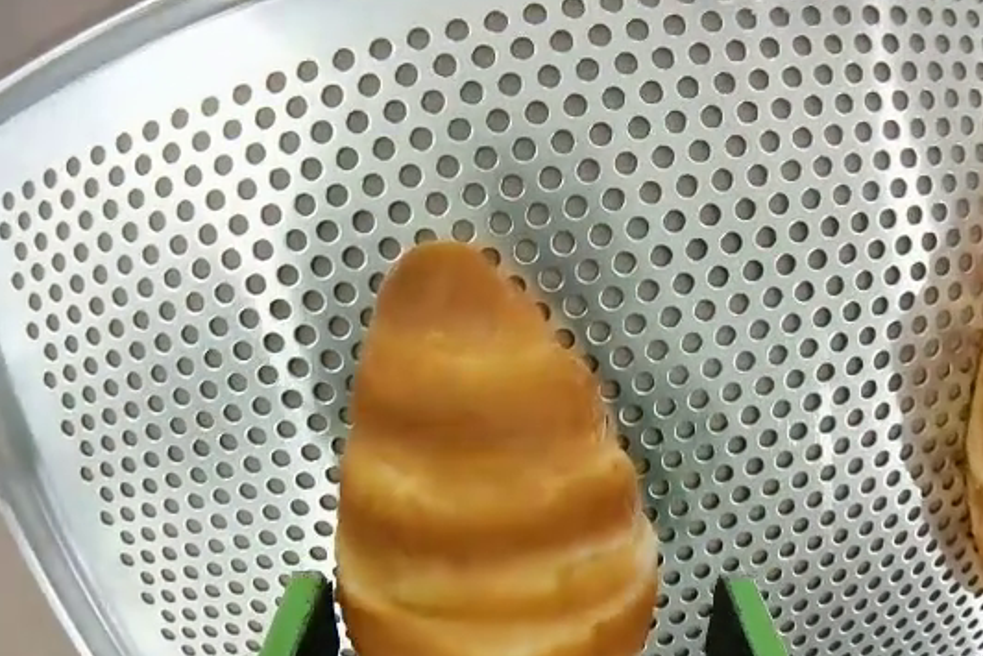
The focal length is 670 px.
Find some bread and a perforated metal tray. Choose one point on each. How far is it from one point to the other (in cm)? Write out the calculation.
Bread: pixel (497, 544), depth ≈ 11.6 cm
Perforated metal tray: pixel (762, 169), depth ≈ 13.6 cm
Difference across the image ≈ 9.5 cm
Depth difference = 13.6 − 11.6 = 2.0 cm
Distance = √(difference across the image² + depth difference²) = √(9.5² + 2.0²) = 9.7 cm
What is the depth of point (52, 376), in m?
0.147
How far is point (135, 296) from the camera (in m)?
0.140
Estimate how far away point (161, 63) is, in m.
0.121
